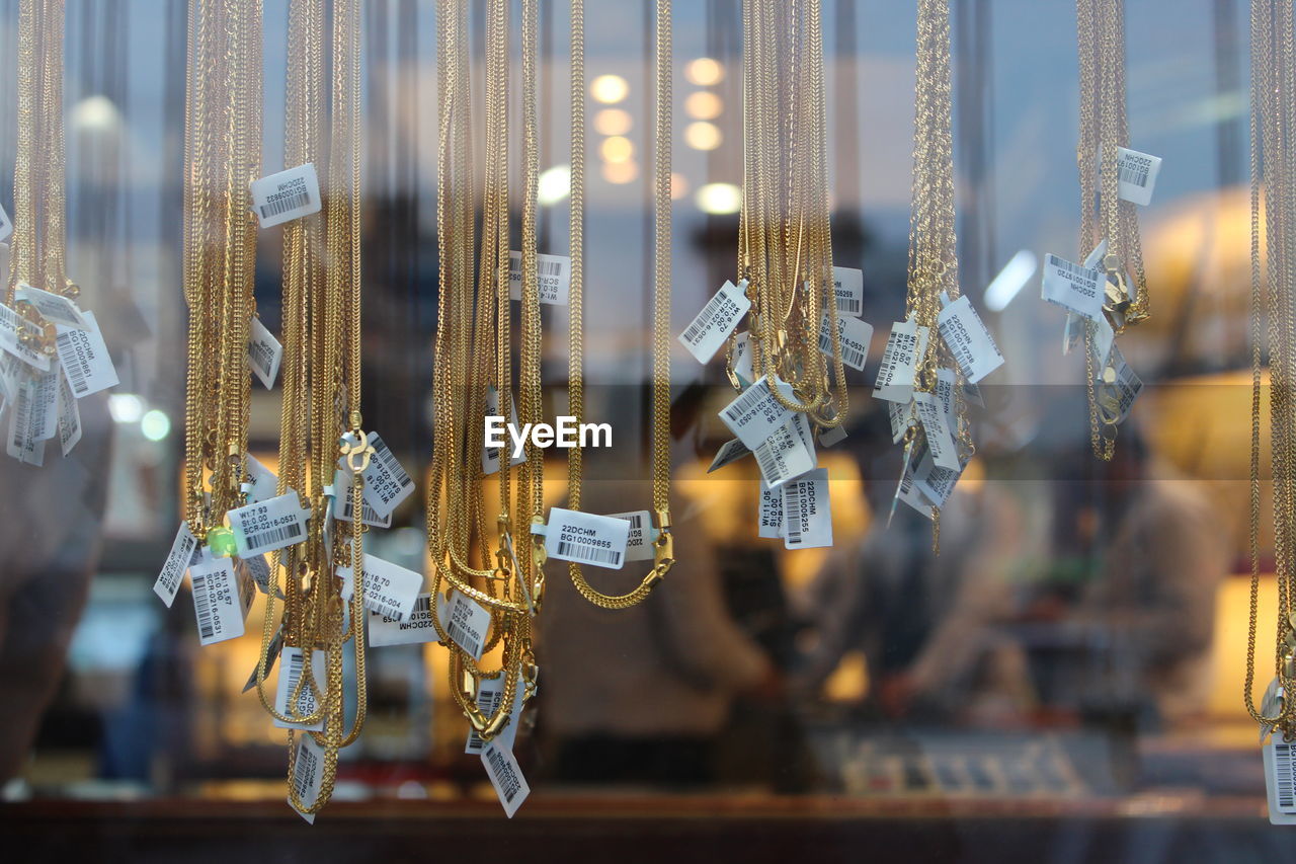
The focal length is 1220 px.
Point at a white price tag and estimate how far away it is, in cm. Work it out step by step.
Location: (968, 338)
Edges: (950, 303), (986, 374)
Size in pixels = sqrt((986 - 950)^2 + (374 - 303)^2) = 80 px
True size ≈ 2.0 cm
Depth = focal length * true size / size in pixels = 1220 * 2.0 / 80 = 30.5 cm
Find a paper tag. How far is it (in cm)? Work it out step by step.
Location: (218, 600)
Edges: (212, 555), (223, 641)
Size in pixels = sqrt((223 - 212)^2 + (641 - 555)^2) = 87 px
True size ≈ 2.1 cm
Depth = focal length * true size / size in pixels = 1220 * 2.1 / 87 = 29.4 cm
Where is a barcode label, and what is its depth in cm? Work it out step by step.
Location: (86, 359)
Edges: (75, 328), (96, 392)
Size in pixels = sqrt((96 - 75)^2 + (392 - 328)^2) = 67 px
True size ≈ 1.7 cm
Depth = focal length * true size / size in pixels = 1220 * 1.7 / 67 = 31.0 cm
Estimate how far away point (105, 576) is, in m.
0.354
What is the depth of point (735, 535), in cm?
34.7
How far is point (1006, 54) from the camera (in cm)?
35.3
